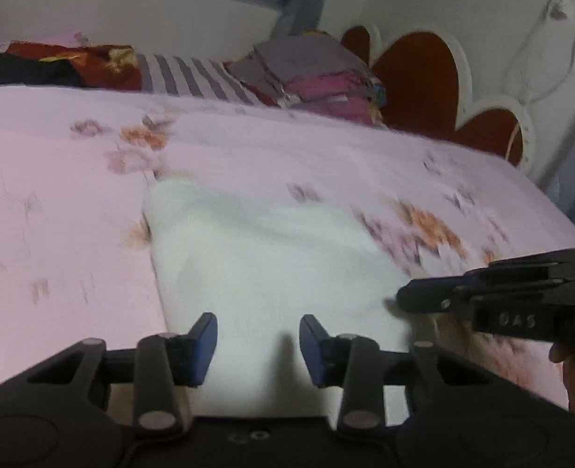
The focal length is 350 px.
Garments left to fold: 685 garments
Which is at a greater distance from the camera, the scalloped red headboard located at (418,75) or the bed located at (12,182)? the scalloped red headboard
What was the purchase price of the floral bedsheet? The photo cannot show this.
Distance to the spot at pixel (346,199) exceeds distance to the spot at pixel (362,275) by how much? 16.7 cm
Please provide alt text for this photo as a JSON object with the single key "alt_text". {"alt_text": "A gripper faces a pale cloth lying on a bed with a floral sheet, with folded fabrics in the background."}
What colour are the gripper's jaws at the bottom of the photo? The gripper's jaws are black.
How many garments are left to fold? 685 garments
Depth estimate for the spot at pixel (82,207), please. 25.1 cm
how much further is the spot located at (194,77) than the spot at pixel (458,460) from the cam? 136.8 cm
